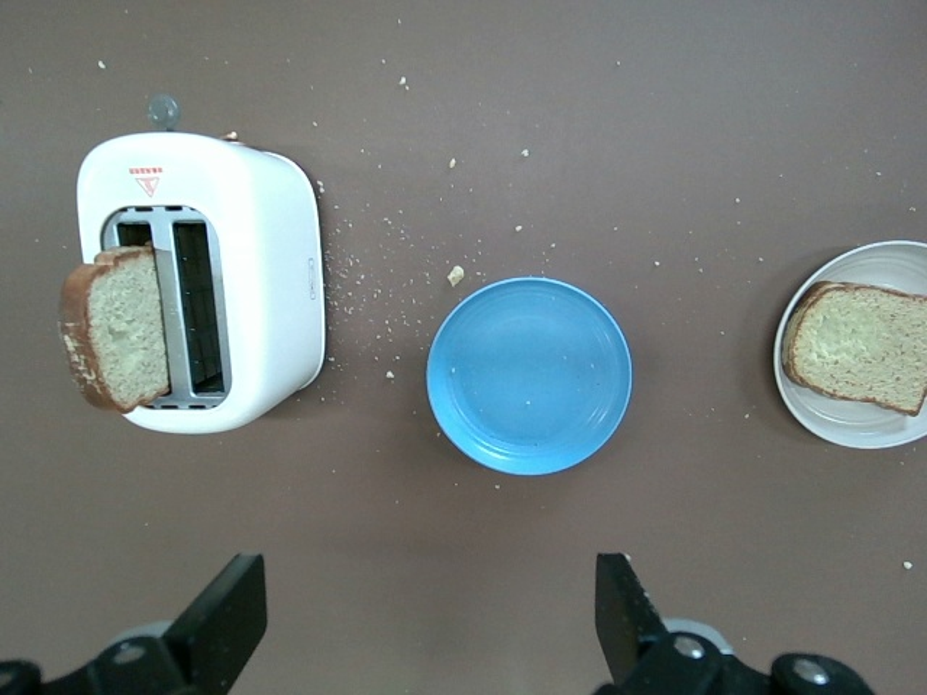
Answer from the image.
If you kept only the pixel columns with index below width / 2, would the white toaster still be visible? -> yes
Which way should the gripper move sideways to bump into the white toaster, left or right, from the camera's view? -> left
